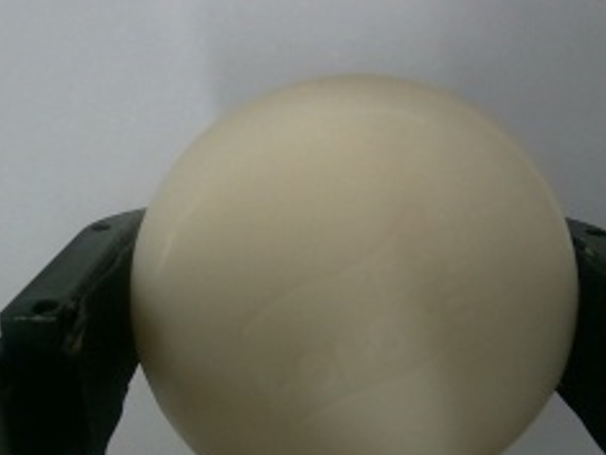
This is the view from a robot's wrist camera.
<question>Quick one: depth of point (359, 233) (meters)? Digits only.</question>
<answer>0.067</answer>
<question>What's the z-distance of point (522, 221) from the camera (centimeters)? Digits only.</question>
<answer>7.0</answer>
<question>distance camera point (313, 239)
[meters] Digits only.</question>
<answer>0.067</answer>
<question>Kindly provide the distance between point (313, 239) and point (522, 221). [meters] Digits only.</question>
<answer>0.027</answer>
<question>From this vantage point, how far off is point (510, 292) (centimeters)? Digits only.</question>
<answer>7.0</answer>
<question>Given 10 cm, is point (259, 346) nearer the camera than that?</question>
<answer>Yes</answer>
